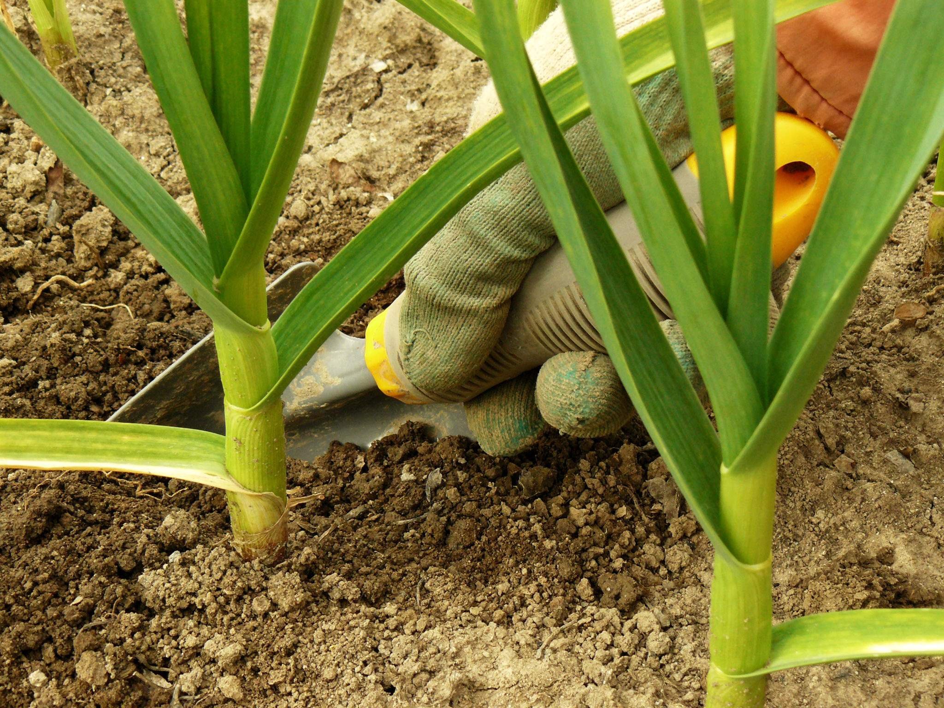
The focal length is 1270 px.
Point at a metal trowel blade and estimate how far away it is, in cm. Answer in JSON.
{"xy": [307, 396], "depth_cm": 42.9}
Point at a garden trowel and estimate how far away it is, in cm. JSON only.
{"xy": [524, 343], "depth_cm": 38.2}
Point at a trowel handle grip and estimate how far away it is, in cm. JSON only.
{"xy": [558, 287], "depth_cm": 36.4}
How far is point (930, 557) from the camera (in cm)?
35.0
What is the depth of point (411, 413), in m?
0.43
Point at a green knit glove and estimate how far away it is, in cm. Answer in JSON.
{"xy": [501, 264], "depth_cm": 35.7}
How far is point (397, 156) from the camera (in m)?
0.51
